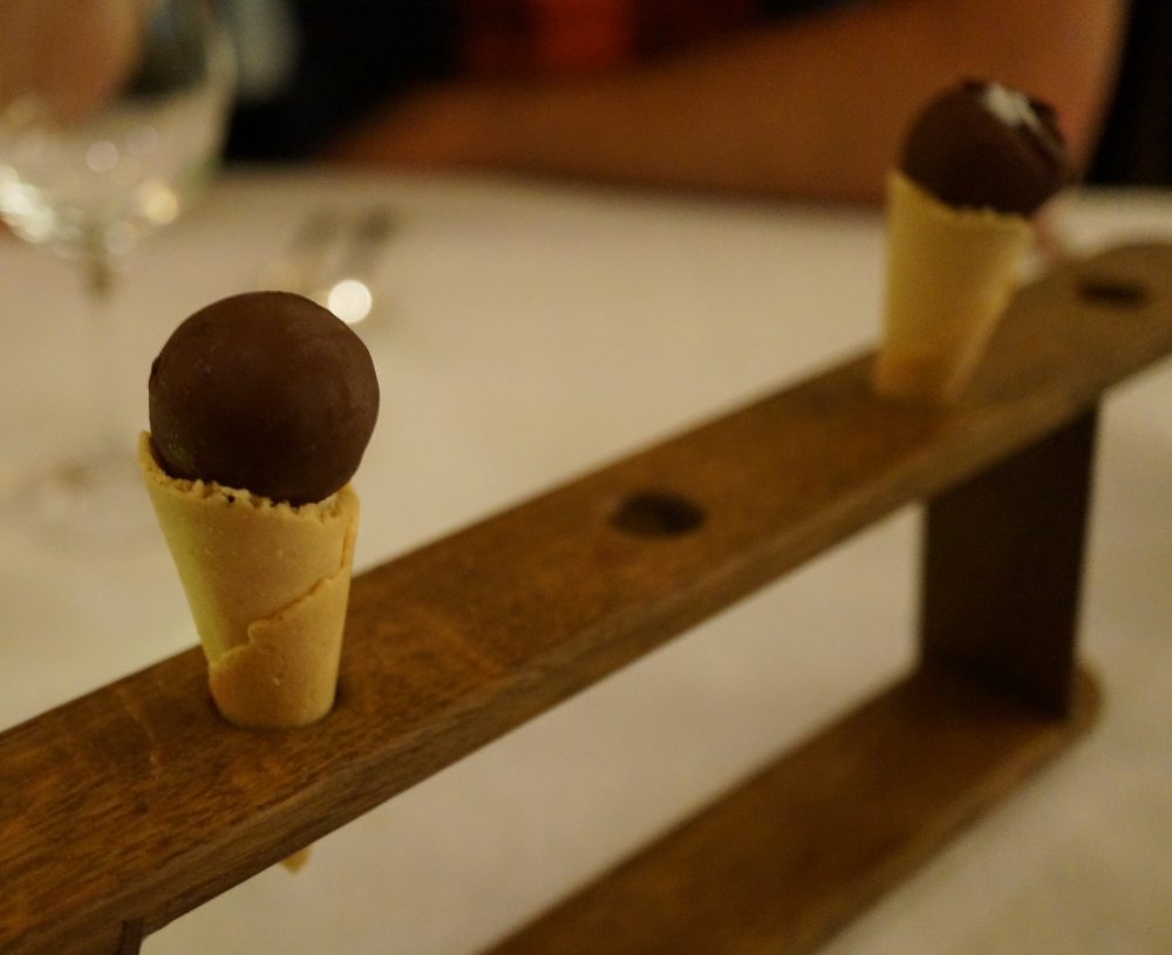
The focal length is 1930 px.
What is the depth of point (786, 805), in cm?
38.7
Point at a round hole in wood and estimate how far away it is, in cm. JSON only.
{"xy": [658, 514], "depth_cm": 34.6}
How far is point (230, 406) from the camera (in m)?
0.26
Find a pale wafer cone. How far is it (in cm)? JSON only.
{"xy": [260, 591], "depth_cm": 27.7}
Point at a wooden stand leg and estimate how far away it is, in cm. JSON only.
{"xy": [1012, 571], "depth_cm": 41.3}
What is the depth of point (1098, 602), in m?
0.45
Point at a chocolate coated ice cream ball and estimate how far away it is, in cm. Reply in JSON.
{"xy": [263, 397], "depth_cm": 25.8}
